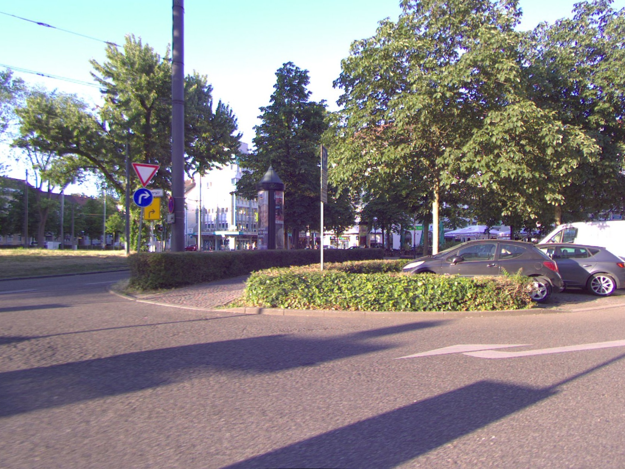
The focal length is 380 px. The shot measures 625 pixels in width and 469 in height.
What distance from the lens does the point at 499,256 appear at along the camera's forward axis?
980cm

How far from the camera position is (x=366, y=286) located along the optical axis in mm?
8134

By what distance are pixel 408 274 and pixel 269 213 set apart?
42.6 ft

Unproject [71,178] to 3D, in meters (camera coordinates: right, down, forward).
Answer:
(-22.66, -5.03, 35.96)

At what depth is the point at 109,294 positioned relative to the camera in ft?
30.8

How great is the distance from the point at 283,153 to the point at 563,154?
51.2 ft

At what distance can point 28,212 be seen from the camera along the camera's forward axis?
68.6 m

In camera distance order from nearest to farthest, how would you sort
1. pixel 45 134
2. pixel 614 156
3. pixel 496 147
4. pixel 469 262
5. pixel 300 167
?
1. pixel 469 262
2. pixel 496 147
3. pixel 614 156
4. pixel 300 167
5. pixel 45 134

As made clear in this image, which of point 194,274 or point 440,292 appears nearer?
point 440,292

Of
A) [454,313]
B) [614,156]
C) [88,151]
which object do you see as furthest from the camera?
[88,151]

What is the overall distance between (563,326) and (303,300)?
4685 millimetres

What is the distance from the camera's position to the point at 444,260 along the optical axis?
401 inches

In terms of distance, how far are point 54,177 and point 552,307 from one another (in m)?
38.2

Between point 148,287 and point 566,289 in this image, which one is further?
point 566,289

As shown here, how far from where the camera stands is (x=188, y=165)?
150 feet

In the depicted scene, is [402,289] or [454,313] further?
[402,289]

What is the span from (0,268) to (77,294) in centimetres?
1308

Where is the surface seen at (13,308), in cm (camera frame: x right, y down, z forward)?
(-567, 135, 722)

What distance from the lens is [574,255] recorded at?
11341 millimetres

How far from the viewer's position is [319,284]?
8.31 m

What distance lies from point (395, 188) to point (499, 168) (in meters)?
10.5

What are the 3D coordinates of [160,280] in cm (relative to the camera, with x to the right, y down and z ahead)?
(-416, 121, 1047)

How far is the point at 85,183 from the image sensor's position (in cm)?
5464
